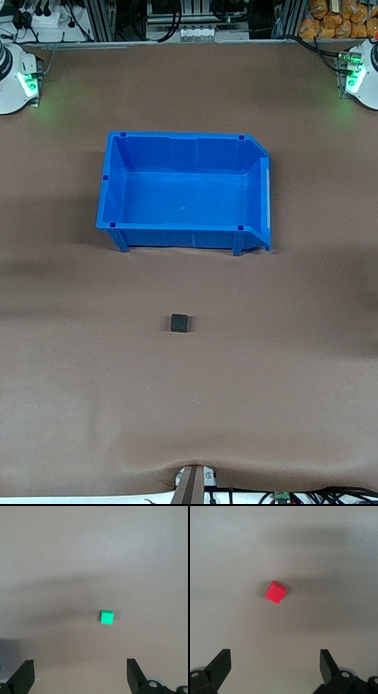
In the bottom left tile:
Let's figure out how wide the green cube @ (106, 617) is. 1.8 inches
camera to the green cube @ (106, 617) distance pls 19.6 inches
